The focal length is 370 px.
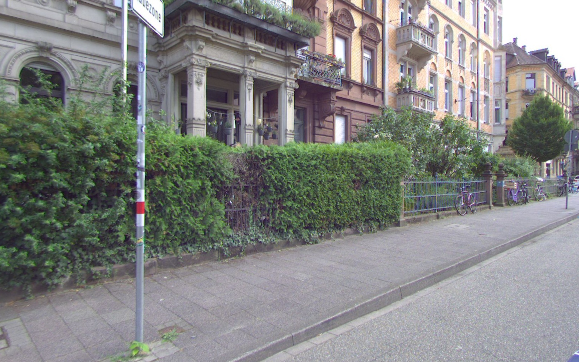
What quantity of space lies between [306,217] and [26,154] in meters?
4.80

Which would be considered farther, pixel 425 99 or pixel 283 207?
pixel 425 99

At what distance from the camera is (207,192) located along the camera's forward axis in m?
5.85

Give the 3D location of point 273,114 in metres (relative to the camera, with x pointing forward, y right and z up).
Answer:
(14.48, -0.65, 2.53)

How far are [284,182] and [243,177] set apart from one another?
85 cm

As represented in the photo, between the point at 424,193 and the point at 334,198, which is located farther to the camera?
the point at 424,193

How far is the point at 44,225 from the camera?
427 cm

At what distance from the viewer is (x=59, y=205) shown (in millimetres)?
4474

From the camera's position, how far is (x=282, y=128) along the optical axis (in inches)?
493

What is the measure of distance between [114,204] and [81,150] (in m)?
0.76

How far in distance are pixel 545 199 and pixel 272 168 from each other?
1911 cm

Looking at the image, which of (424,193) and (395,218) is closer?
(395,218)

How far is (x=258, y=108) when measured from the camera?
13745 millimetres

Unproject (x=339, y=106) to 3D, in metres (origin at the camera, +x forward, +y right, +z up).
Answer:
(17.65, 2.44, 3.47)

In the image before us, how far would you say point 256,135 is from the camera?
44.9ft

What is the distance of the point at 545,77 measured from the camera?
4688 cm

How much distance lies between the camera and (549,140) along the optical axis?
3479 cm

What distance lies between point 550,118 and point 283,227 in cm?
3655

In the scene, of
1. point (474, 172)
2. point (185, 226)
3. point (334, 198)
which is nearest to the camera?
point (185, 226)

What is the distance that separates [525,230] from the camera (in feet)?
31.1

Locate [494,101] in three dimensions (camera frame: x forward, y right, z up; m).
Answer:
(32.81, 18.53, 6.88)

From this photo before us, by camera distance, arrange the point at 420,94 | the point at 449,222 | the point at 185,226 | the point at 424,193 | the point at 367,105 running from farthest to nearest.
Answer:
1. the point at 420,94
2. the point at 367,105
3. the point at 424,193
4. the point at 449,222
5. the point at 185,226

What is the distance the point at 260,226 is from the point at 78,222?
10.6 ft
